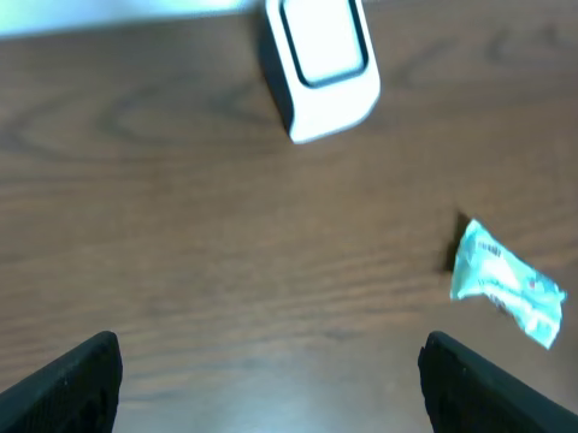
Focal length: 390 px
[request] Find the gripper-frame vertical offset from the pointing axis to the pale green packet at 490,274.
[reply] down: 13.5 centimeters
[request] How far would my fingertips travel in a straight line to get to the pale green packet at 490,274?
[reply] 33.8 centimeters
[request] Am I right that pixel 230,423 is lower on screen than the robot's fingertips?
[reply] yes
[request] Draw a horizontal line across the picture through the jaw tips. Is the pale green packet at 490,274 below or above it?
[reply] above
